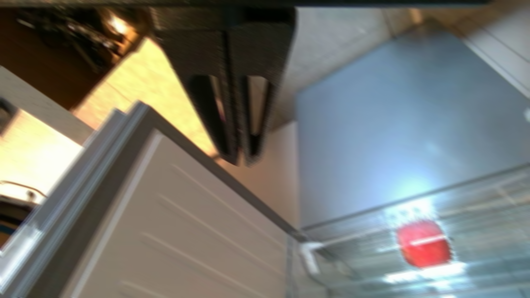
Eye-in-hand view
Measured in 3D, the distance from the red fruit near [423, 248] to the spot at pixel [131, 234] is 43.8cm.
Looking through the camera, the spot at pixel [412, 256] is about 43.7cm away.
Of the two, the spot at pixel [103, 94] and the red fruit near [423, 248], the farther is the spot at pixel [103, 94].
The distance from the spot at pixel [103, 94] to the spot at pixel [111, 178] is 129.1cm.
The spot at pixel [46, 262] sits 25.1cm from the camera.
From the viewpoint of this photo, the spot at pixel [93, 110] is 147.8cm away.
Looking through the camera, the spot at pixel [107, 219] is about 30.3cm away.
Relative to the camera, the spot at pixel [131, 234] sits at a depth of 31.5cm.
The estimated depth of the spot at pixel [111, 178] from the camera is 32.9cm.
